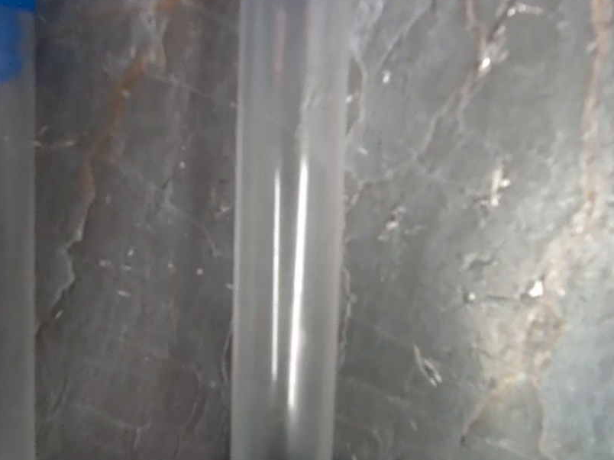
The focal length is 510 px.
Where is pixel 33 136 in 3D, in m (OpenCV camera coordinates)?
(-0.047, -0.015, 0.085)

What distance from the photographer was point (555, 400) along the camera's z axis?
0.091m

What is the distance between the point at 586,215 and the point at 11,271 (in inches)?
3.90

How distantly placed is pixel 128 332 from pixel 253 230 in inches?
1.21

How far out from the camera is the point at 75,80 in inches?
3.26

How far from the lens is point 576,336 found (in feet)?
0.291

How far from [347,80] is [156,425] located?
69 mm

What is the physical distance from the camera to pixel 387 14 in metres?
0.079

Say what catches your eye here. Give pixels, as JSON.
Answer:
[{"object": "stoppered tube", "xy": [287, 205]}]

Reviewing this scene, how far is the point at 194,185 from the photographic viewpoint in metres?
0.086

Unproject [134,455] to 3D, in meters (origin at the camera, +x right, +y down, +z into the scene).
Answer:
(-0.034, 0.041, 0.099)

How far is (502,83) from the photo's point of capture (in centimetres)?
8.0

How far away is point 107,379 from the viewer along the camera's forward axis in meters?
0.095

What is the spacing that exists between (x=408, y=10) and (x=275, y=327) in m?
0.052

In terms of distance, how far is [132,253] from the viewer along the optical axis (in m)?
0.089
